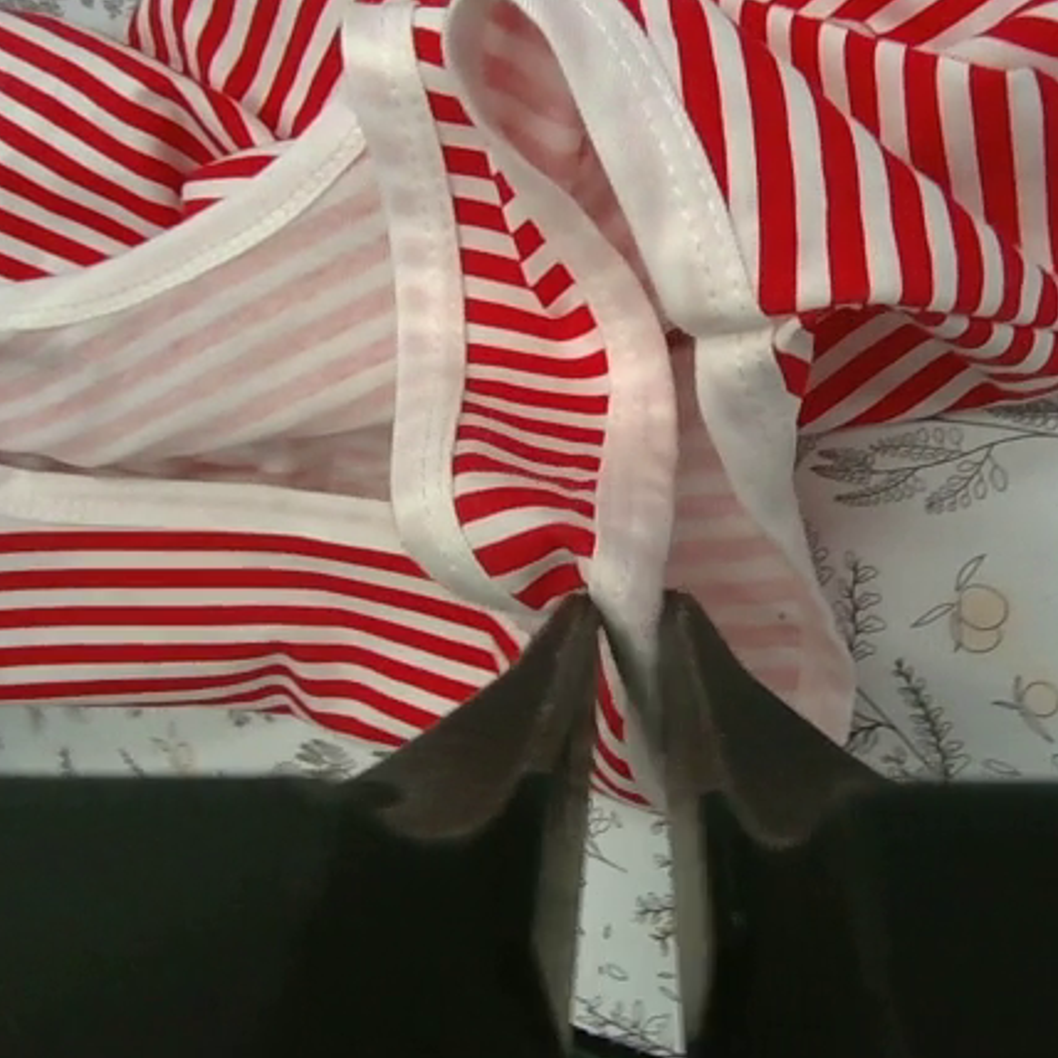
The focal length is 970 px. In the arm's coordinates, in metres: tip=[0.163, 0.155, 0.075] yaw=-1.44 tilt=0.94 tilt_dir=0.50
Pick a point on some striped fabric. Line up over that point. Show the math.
Striped fabric: at (349, 315)
Spot straight below the gripper: (629, 617)
Error right in the image: about -0.076 m
Error up in the image: about 0.055 m
Image right, in the arm's axes = (cos(yaw), sin(yaw)) = (cos(-1.44), sin(-1.44)) = (0.130, -0.991)
Image up, in the arm's axes = (-sin(yaw), cos(yaw)) = (0.991, 0.130)
Move = error right * image right + error up * image up = -0.076 * (0.130, -0.991) + 0.055 * (0.991, 0.130) = (0.045, 0.082) m
Target = tip + move = (0.163, 0.155) + (0.045, 0.082) = (0.208, 0.237) m
Length of the move = sqrt(0.045^2 + 0.082^2) = 0.094 m
Lined up before the move (within 0.02 m)? 0.094 >= 0.02, so no
